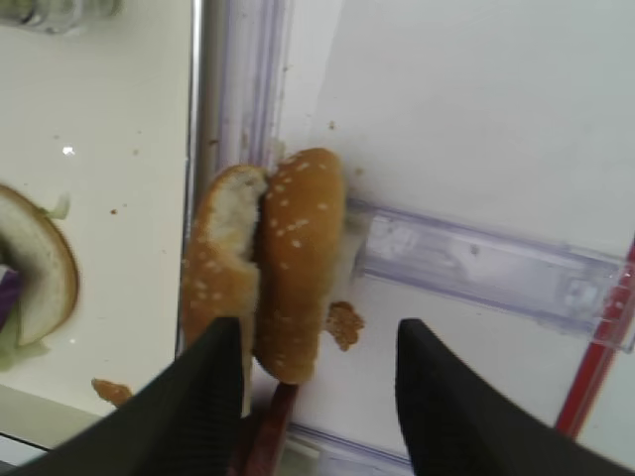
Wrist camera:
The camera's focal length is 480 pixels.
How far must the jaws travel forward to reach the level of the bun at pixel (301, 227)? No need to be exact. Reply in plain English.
Depth-wise, along the approach, the bun at pixel (301, 227) lies in front of the fingers by 3 cm.
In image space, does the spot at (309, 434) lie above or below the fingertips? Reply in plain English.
In the picture, the spot at (309, 434) is below the fingertips.
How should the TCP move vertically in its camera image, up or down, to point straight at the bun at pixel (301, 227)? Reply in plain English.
For the fingers to point right at the bun at pixel (301, 227), the wrist-cam view says move up.
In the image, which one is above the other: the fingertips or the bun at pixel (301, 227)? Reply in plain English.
In the image, the bun at pixel (301, 227) is above the fingertips.
